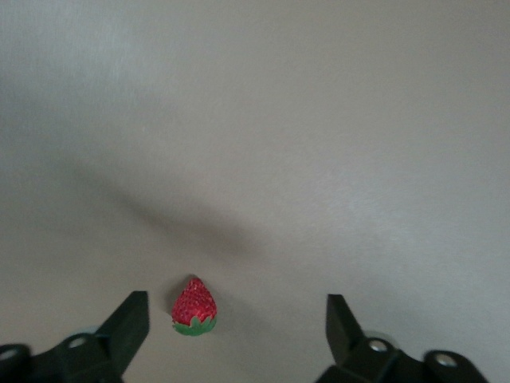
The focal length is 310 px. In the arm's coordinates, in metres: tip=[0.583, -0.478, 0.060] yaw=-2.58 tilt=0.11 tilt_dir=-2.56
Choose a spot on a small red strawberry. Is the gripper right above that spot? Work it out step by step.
Small red strawberry: at (194, 311)
Spot straight below the gripper: (234, 273)
Gap right in the image ~ -0.028 m
Gap up in the image ~ -0.016 m
Image right, in the arm's axes = (cos(yaw), sin(yaw)) = (cos(-2.58), sin(-2.58)) = (-0.846, -0.533)
Image up, in the arm's axes = (-sin(yaw), cos(yaw)) = (0.533, -0.846)
Move = gap right * image right + gap up * image up = -0.028 * (-0.846, -0.533) + (-0.016) * (0.533, -0.846) = (0.015, 0.028) m
New position = tip + move = (0.583, -0.478) + (0.015, 0.028) = (0.598, -0.450) m
Distance to move = sqrt(0.015**2 + 0.028**2) = 0.032 m
Lined up (within 0.02 m)? 0.032 >= 0.02, so no
